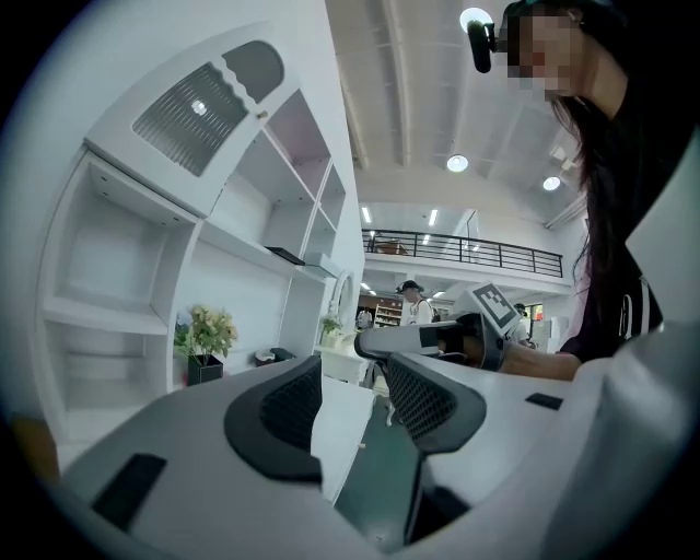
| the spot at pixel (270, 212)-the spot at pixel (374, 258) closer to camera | The spot at pixel (270, 212) |
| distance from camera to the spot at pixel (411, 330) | 14.9cm |
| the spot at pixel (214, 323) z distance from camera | 48.3cm |
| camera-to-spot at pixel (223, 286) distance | 56.5cm |
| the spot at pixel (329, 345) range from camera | 143.6cm |
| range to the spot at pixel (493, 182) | 410.0cm |
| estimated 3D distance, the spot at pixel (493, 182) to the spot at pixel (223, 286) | 714.2cm |
